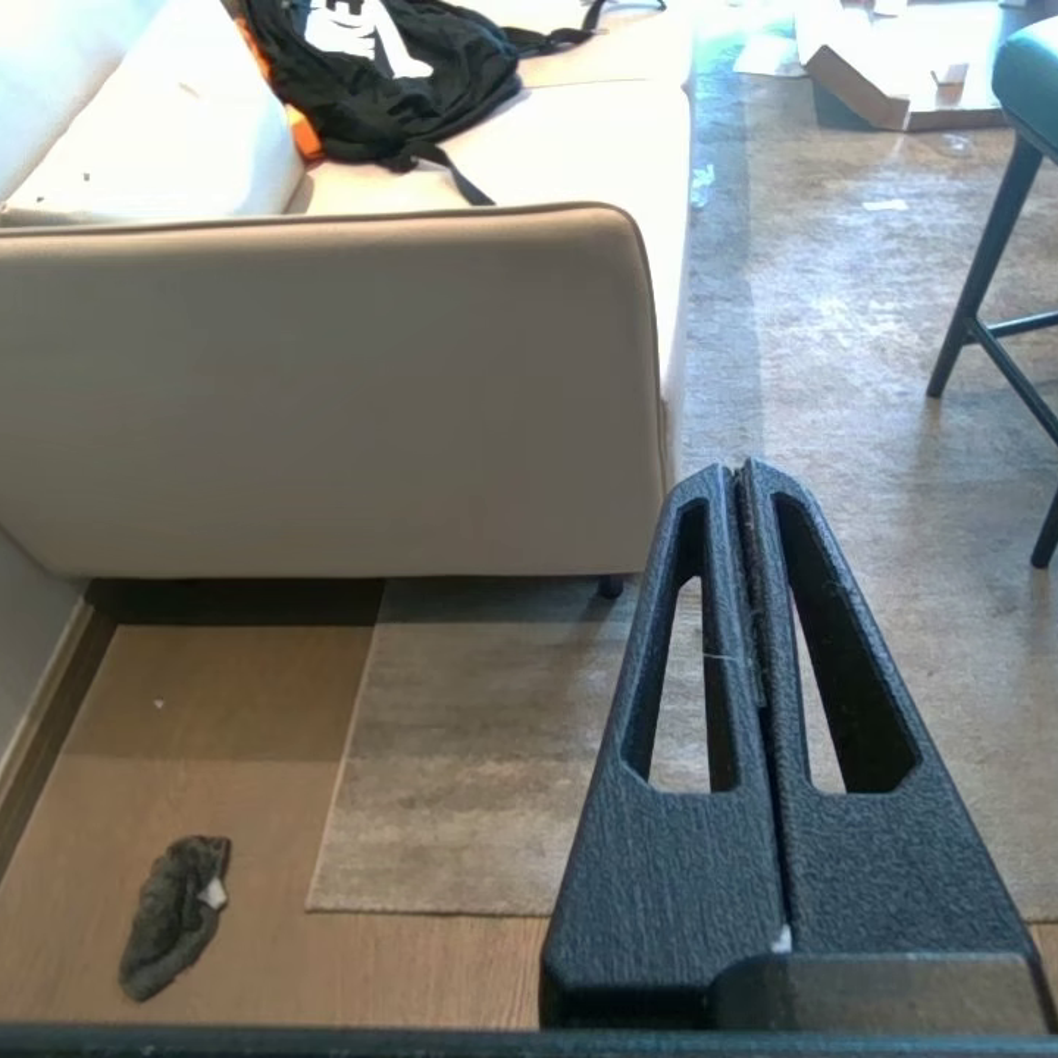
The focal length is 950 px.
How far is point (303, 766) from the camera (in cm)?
124.5
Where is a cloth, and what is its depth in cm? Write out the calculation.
Location: (177, 910)
Opposite edges: (136, 906), (216, 929)
Span in pixels = sqrt((216 - 136)^2 + (929 - 906)^2) = 83 px
Real span ≈ 10.2 cm
Distance from the camera = focal length * real span / span in pixels = 950 * 10.2 / 83 = 116.7 cm
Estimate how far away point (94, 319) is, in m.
0.908
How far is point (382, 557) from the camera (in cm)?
121.1
